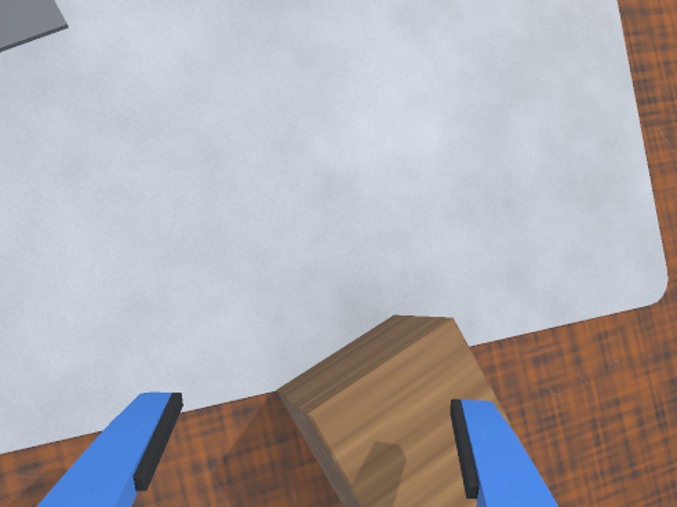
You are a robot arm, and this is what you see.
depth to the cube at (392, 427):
6.9 inches.
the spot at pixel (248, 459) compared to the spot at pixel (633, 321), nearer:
The spot at pixel (248, 459).
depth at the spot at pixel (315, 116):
9.2 inches.
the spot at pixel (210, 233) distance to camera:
8.6 inches.
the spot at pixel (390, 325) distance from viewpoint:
8.6 inches.
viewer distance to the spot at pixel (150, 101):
8.5 inches.
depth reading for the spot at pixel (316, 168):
9.1 inches.
